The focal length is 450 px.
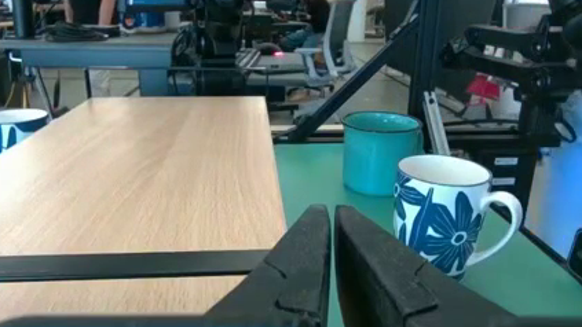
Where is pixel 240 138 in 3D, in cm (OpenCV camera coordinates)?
(-4.0, -2.0, 35.0)

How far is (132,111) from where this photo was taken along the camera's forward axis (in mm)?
434

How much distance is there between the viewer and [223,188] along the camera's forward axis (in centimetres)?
25.9

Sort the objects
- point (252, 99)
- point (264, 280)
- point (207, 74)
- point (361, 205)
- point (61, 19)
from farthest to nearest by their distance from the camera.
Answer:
point (61, 19) → point (207, 74) → point (361, 205) → point (252, 99) → point (264, 280)

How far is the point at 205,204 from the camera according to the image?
9.39 inches

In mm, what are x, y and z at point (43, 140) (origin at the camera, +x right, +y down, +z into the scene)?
(-193, -18, 344)

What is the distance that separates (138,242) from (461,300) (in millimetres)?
167

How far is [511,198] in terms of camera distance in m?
0.38

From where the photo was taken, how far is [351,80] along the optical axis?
2.511 ft

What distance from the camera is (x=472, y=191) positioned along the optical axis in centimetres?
37.3

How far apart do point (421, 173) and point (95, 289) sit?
309 millimetres

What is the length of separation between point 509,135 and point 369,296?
0.78 m

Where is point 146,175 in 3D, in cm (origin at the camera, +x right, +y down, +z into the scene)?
(-9.1, 0.7, 28.0)

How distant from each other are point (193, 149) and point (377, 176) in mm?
336

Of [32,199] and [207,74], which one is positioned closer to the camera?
[32,199]

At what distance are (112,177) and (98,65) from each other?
3.035 ft

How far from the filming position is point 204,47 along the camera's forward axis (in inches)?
27.63

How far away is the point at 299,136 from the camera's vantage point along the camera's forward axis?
0.80 metres

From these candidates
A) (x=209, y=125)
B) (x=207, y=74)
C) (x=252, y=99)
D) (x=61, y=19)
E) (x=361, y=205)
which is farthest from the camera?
(x=61, y=19)

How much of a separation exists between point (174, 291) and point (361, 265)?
0.11m

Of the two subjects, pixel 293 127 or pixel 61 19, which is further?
pixel 61 19

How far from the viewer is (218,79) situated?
28.29 inches

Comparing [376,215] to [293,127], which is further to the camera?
[293,127]
